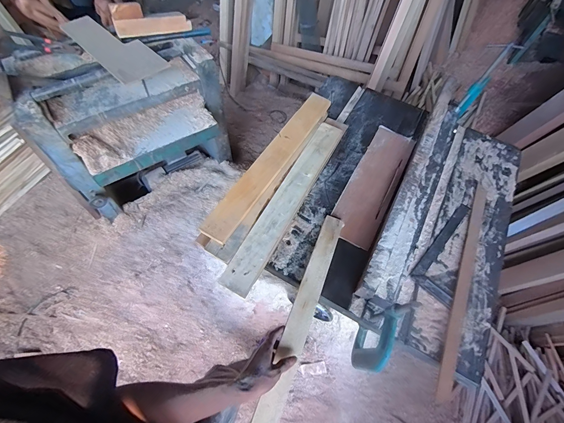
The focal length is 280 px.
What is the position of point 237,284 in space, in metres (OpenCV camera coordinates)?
(-0.103, 0.170, 0.655)

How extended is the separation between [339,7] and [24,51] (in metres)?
1.685

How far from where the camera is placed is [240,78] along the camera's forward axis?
1.934 meters

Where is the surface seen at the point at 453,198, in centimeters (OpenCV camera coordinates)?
(51.7, -3.9, 85.4)

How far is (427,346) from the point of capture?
0.646 m

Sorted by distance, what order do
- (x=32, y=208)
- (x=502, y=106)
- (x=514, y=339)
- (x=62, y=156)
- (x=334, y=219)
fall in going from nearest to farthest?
(x=334, y=219) → (x=62, y=156) → (x=514, y=339) → (x=32, y=208) → (x=502, y=106)

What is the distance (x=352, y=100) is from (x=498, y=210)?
23.60 inches

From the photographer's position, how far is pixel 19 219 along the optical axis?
5.667 feet

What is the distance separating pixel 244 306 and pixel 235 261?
0.614m

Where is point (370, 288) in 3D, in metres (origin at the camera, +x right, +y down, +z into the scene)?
(0.202, 0.175, 0.644)

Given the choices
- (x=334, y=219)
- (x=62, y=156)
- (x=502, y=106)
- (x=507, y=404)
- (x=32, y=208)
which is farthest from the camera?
(x=502, y=106)

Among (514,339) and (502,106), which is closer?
(514,339)

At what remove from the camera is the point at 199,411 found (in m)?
0.444

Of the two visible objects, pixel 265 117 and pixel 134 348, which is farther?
pixel 265 117

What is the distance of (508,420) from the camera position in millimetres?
1159

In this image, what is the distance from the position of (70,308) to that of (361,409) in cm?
137.3

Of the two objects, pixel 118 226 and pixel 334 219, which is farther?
pixel 118 226

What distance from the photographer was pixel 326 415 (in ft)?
3.811

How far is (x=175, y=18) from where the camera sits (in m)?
1.078

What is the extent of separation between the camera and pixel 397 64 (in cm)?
177.8

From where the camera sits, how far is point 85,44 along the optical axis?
106.9 centimetres

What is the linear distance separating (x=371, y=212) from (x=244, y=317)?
2.468ft

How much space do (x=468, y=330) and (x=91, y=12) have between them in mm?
2913
